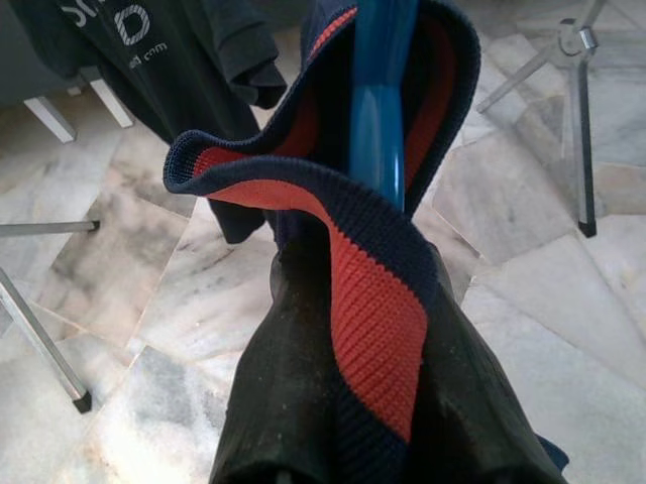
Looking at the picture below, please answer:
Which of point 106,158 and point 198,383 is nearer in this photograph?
point 198,383

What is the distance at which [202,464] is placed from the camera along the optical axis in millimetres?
696

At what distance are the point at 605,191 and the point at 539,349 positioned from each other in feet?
1.332

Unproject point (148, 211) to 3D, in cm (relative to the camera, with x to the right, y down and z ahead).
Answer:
(-43.8, -8.0, 101.3)

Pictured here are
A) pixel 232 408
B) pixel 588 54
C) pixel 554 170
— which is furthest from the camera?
pixel 554 170

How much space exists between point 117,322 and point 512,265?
0.831 metres

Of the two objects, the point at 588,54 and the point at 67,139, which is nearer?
the point at 588,54

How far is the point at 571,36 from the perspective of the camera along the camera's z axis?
692 mm

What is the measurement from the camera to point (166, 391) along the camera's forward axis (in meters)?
0.765

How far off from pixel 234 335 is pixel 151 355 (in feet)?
0.564

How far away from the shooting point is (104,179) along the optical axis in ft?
3.612

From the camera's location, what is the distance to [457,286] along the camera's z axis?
80.2cm

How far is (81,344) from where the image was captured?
0.843 meters

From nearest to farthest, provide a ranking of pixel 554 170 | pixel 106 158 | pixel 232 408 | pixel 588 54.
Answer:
pixel 232 408, pixel 588 54, pixel 554 170, pixel 106 158

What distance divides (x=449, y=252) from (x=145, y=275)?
67.1 cm

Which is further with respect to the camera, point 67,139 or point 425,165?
point 67,139

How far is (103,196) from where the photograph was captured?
1068 mm

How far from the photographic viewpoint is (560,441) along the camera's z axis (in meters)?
0.644

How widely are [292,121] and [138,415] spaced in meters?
0.828

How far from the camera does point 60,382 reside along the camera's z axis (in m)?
0.804

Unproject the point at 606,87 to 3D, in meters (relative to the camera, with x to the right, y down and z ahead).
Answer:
(0.726, -0.399, 1.024)

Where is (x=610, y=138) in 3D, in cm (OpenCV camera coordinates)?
(67.5, -24.5, 93.8)

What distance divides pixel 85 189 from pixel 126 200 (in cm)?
15.1
